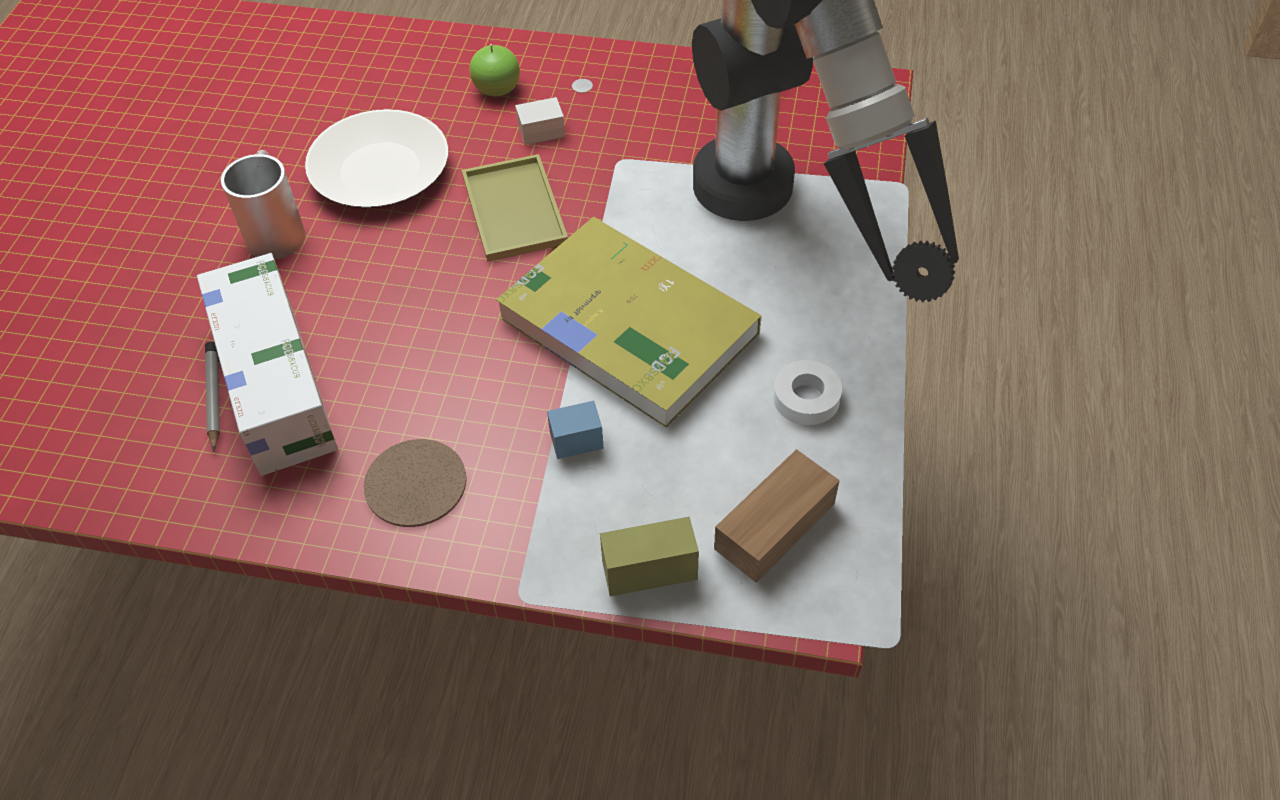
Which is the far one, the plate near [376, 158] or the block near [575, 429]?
Between the plate near [376, 158] and the block near [575, 429], the one lying at greater depth is the plate.
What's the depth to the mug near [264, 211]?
In camera coordinates, the mug near [264, 211] has a depth of 4.1 ft.
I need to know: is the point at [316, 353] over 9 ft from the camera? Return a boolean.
false
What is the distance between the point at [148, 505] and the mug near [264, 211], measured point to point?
The vector from the point at [148, 505] to the mug near [264, 211] has a length of 1.1 ft.
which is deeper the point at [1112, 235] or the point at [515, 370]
In terms of distance to the camera, between the point at [1112, 235] and the point at [515, 370] the larger belongs to the point at [1112, 235].
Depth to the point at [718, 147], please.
From where the picture was taken, the point at [718, 147] is about 4.3 ft away.
